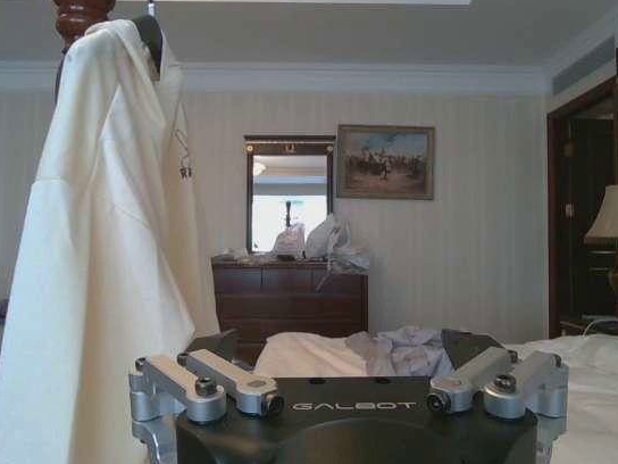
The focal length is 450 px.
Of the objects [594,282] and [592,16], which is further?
[594,282]

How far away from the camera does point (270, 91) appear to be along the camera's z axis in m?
3.801

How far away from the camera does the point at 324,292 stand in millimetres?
3217

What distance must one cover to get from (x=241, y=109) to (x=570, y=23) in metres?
2.528

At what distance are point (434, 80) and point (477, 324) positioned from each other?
209.9 cm

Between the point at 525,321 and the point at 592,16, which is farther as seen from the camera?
the point at 525,321

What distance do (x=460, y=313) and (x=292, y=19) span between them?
102.86 inches

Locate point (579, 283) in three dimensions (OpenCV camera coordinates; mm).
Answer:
(2192, 418, 3558)

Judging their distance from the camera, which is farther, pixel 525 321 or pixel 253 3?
pixel 525 321

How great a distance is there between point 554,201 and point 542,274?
0.617 metres

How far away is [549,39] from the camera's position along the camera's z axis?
3279mm

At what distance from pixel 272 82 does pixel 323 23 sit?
0.849 m

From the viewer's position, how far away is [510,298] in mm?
3713

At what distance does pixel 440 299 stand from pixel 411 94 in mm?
1748

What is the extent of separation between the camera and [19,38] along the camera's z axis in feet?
11.016

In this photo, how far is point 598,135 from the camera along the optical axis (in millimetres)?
3534

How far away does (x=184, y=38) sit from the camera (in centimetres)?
330.9

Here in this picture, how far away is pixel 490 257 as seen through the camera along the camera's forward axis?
146.88 inches

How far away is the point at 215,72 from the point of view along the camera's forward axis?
3.805 metres

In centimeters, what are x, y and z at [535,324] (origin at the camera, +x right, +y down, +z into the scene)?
(190.3, 77.8, 370.2)

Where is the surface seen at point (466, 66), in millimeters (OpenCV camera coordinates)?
(1340, -1409, 3787)
